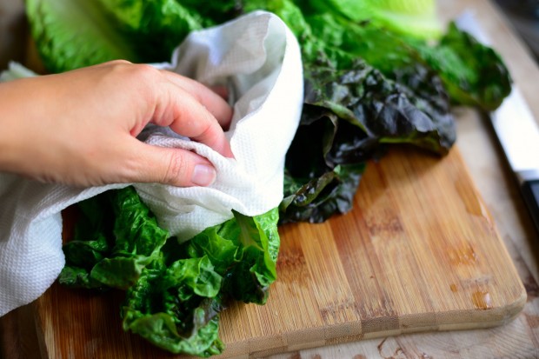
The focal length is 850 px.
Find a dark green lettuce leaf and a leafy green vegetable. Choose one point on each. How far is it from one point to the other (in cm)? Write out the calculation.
Dark green lettuce leaf: at (356, 132), depth ≈ 66.6 cm
Leafy green vegetable: at (170, 269), depth ≈ 57.1 cm
Difference in the image plane ≈ 16.6 cm
Depth difference = 66.6 - 57.1 = 9.5 cm
Straight-line distance = sqrt(difference in the image plane^2 + depth difference^2) = sqrt(16.6^2 + 9.5^2) = 19.1 cm
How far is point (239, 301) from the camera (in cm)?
59.7
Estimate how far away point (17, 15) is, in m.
0.824
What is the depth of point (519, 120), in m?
0.753
